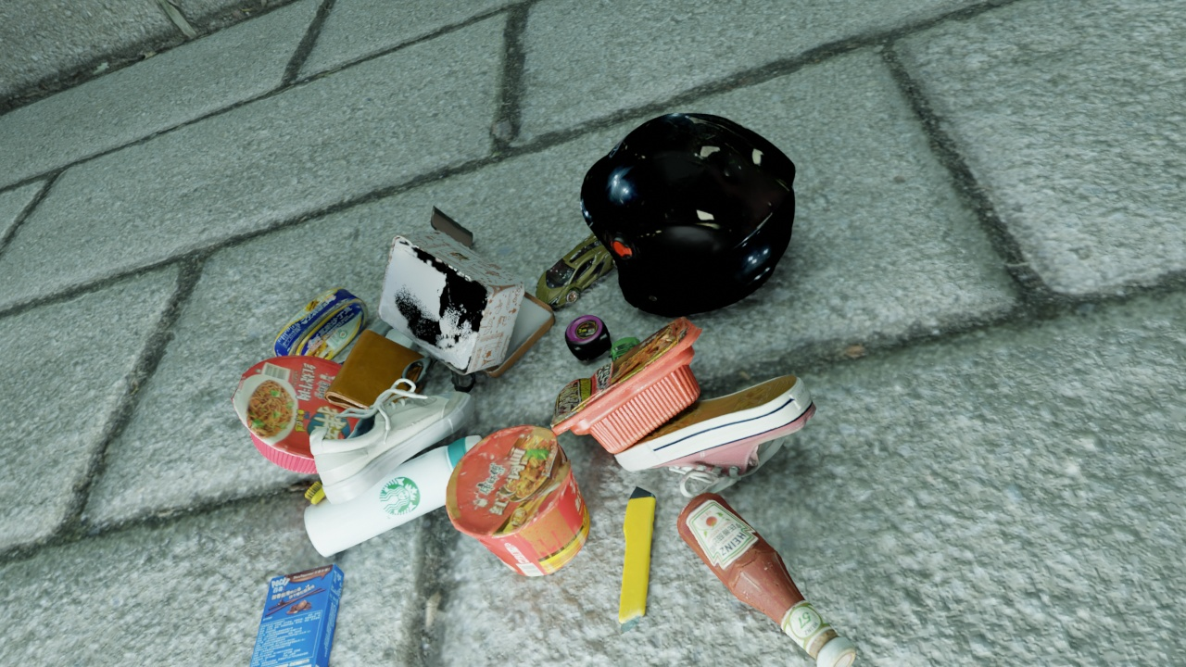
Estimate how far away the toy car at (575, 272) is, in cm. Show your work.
Opposite edges: (542, 301), (605, 248)
True size across the view: about 11.7 cm
Size in pixels = sqrt((605 - 542)^2 + (301 - 248)^2) = 82 px
Focal length: about 850 px
Depth = focal length * true size / size in pixels = 850 * 11.7 / 82 = 121.3 cm
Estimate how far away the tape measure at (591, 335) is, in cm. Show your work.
Opposite edges: (575, 318), (599, 356)
True size across the view: about 5.8 cm
Size in pixels = sqrt((599 - 575)^2 + (356 - 318)^2) = 45 px
Depth = focal length * true size / size in pixels = 850 * 5.8 / 45 = 109.6 cm
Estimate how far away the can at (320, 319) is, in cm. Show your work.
Opposite edges: (278, 356), (347, 290)
True size across the view: about 14.5 cm
Size in pixels = sqrt((347 - 278)^2 + (356 - 290)^2) = 95 px
Depth = focal length * true size / size in pixels = 850 * 14.5 / 95 = 129.7 cm
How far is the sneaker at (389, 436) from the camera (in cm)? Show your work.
Opposite edges: (322, 486), (471, 395)
True size across the view: about 20.7 cm
Size in pixels = sqrt((471 - 322)^2 + (486 - 395)^2) = 175 px
Depth = focal length * true size / size in pixels = 850 * 20.7 / 175 = 100.5 cm
